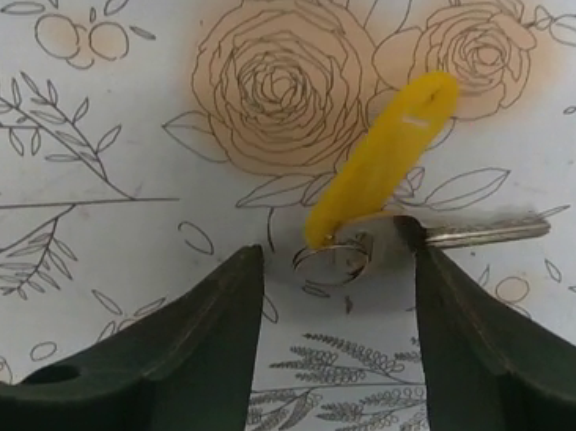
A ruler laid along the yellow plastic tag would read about 5.1 cm.
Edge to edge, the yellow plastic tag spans 1.3 cm.
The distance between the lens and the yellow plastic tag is 13.5 cm.
